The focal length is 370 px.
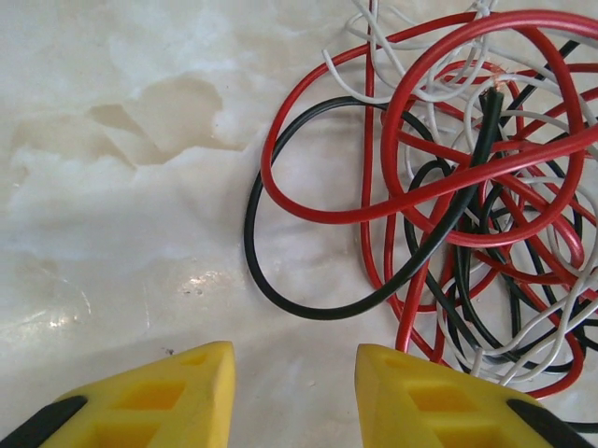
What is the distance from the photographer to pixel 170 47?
11.8 centimetres

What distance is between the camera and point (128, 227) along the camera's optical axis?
0.346 ft

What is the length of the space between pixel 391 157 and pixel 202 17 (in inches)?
3.44

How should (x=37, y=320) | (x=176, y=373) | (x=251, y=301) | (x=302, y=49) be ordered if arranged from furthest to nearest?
1. (x=302, y=49)
2. (x=251, y=301)
3. (x=37, y=320)
4. (x=176, y=373)

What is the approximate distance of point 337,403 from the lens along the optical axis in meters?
0.125

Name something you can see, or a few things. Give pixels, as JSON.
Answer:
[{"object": "cables", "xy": [448, 187]}]

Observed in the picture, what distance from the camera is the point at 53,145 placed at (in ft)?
0.330

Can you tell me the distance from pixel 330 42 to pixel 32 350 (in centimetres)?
14.3

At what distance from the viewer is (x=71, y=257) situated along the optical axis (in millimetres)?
99

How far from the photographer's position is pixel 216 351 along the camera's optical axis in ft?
0.275

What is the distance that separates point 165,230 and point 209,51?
0.063 m

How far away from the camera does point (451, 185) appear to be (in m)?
0.079

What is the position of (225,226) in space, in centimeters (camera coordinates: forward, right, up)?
(11.7, -2.1, 0.0)

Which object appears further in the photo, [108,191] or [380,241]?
[380,241]

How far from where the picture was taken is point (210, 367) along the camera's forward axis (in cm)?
7.7

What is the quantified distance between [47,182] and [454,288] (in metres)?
0.147

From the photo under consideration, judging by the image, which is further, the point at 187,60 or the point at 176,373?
the point at 187,60

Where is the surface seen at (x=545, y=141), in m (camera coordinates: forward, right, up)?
(0.196, 0.136, 0.046)
